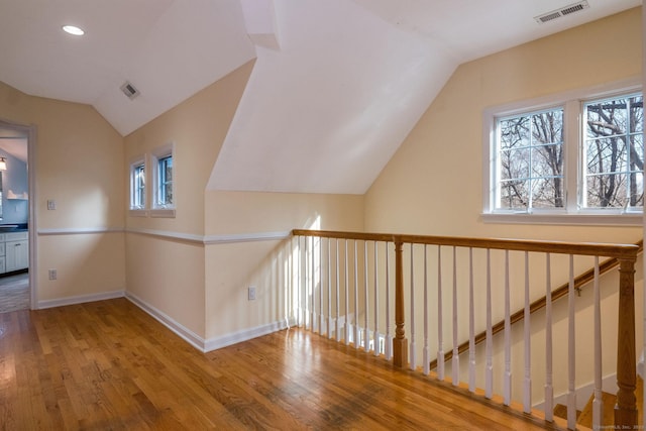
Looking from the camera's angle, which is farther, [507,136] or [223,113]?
[507,136]

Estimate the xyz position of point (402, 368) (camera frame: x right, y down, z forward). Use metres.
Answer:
(0.55, 1.07, 2.46)

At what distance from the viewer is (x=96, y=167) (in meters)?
4.45

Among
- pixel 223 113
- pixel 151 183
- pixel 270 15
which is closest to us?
pixel 270 15

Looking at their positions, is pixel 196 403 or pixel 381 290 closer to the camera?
pixel 196 403

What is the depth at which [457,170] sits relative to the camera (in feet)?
10.9

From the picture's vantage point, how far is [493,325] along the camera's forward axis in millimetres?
3025

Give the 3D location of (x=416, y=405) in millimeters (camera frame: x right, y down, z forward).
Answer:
(533, 1083, 2008)

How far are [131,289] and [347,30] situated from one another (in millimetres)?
3942

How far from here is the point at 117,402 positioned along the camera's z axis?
82.7 inches

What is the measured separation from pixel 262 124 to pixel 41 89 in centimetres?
291

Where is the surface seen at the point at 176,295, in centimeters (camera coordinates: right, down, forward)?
(-139, 75, 332)

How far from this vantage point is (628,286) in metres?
1.56

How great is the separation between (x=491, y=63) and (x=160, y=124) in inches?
126

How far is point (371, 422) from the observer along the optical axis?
73.4 inches

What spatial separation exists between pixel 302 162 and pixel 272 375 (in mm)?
1800

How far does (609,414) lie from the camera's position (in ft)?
6.86

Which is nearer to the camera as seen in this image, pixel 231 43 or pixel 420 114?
pixel 231 43

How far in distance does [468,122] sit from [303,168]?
1581 millimetres

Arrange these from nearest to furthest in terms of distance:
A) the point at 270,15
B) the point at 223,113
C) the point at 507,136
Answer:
1. the point at 270,15
2. the point at 223,113
3. the point at 507,136

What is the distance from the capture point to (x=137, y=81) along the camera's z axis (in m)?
3.34

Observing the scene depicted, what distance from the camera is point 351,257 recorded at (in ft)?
13.3

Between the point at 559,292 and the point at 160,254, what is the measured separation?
3.60 metres
